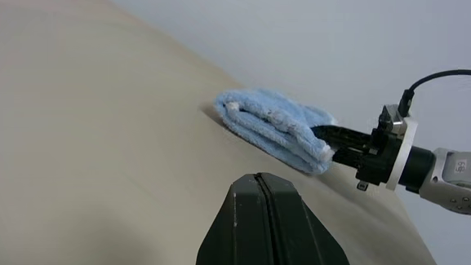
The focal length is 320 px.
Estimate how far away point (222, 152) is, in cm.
32.2
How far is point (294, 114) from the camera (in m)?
0.406
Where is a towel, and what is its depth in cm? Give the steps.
Pixel: (271, 128)
Endpoints: (215, 100), (330, 148)
Size in the image = √((330 - 215)² + (148 - 100)²) = 125 px
Real size ≈ 14.9 cm
Depth = focal length · real size / size in the image = 320 · 14.9 / 125 = 38.1 cm
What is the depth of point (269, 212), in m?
0.072
